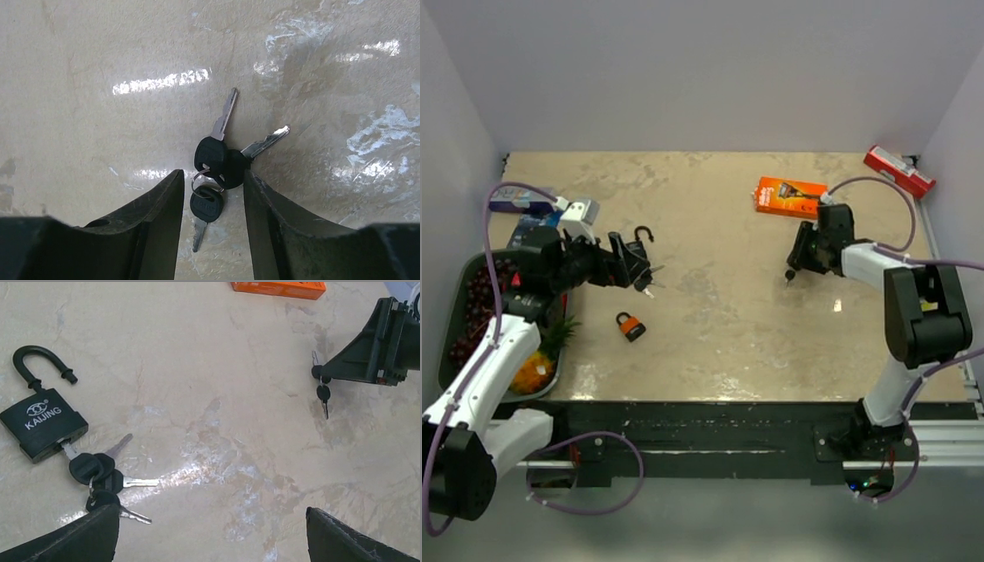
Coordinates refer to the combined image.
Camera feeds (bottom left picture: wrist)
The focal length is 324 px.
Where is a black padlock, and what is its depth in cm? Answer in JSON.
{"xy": [44, 420], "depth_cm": 27.7}
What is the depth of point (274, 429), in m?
0.428
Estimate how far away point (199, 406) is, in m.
0.385
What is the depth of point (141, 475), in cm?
32.9
